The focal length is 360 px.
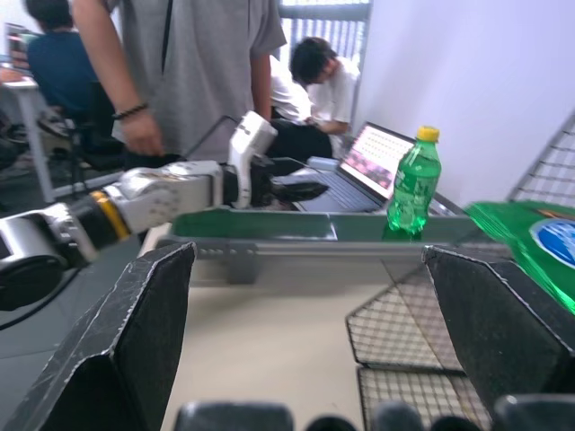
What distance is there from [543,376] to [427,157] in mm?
473

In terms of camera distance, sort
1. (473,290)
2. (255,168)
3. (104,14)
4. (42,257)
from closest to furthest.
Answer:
1. (473,290)
2. (42,257)
3. (255,168)
4. (104,14)

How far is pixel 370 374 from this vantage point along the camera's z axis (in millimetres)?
376

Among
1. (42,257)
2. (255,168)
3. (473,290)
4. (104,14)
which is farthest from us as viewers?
(104,14)

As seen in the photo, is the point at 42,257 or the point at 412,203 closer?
the point at 42,257

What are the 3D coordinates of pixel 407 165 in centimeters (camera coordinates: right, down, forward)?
(17.6, -7.0, 50.3)

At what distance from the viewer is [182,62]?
2.870 ft

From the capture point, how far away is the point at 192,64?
0.883 meters

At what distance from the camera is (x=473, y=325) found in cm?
7.9

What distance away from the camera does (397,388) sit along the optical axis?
1.195 ft

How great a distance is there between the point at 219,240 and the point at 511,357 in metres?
0.418

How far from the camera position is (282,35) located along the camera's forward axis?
0.954 meters

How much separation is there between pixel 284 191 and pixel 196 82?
54.8 centimetres

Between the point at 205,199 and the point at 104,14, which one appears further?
the point at 104,14

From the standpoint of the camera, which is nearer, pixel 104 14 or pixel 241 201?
pixel 241 201

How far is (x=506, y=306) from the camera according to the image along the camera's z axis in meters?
0.070

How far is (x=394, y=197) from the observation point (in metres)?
0.536

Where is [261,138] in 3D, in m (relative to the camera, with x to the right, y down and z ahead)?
(-0.027, -0.097, 0.449)

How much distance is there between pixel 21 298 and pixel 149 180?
0.511 ft

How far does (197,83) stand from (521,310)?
943 millimetres

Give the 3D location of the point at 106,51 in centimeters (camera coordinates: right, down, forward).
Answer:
(-39.7, -36.7, 78.8)

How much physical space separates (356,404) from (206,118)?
0.781 metres

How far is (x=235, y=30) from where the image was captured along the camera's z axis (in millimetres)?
895
